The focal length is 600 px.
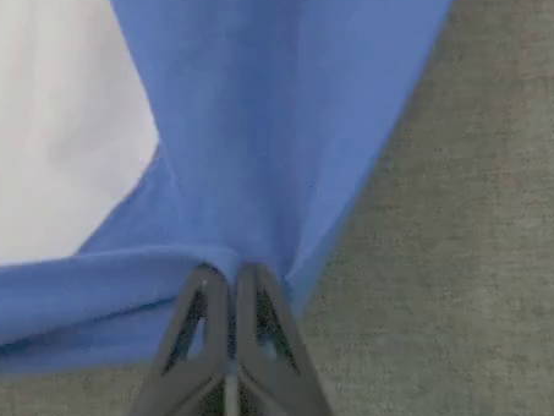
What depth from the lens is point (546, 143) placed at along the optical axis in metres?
0.139

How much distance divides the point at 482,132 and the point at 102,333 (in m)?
0.102

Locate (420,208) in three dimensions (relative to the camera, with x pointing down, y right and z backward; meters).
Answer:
(0.000, 0.033, -0.142)

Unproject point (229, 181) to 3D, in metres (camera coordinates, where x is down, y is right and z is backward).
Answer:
(-0.006, -0.011, -0.139)

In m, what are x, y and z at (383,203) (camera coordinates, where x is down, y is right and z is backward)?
(-0.001, 0.025, -0.144)

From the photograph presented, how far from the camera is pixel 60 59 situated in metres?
0.185

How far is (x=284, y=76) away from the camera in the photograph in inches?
6.14

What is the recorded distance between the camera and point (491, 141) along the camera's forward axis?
0.142 meters

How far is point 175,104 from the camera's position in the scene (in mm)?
147

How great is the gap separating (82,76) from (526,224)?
0.131 m

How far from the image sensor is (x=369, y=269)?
141 millimetres

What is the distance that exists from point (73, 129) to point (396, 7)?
98 mm

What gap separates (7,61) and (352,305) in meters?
0.139

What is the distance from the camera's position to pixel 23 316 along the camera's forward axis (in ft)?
0.453

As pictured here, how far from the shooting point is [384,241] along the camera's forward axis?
0.142 metres

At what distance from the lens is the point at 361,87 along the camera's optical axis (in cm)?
14.7

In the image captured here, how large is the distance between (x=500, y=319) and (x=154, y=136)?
9.9 cm

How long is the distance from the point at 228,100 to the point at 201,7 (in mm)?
28
